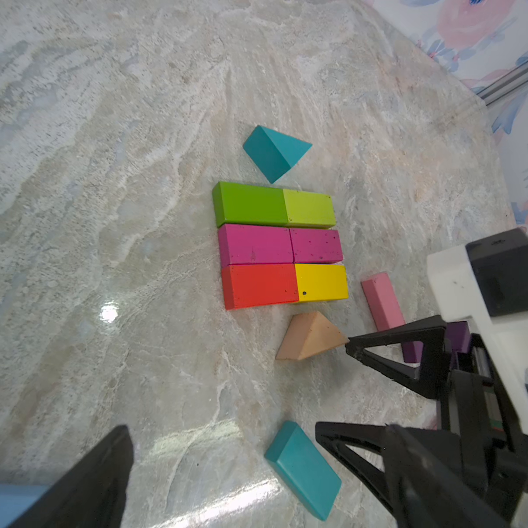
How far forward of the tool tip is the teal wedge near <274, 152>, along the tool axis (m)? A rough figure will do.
0.20 metres.
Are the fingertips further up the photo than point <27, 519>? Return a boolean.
True.
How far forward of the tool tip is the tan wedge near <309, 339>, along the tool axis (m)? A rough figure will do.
0.11 metres.
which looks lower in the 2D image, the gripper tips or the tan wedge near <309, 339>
The gripper tips.
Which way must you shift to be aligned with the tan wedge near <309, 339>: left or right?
Right.
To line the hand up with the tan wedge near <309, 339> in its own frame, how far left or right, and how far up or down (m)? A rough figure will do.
Right 0.04 metres; down 0.05 metres.
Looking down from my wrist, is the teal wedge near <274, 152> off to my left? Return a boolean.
False
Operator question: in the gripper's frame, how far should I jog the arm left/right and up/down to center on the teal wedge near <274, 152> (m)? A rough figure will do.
Right 0.01 metres; up 0.06 metres.
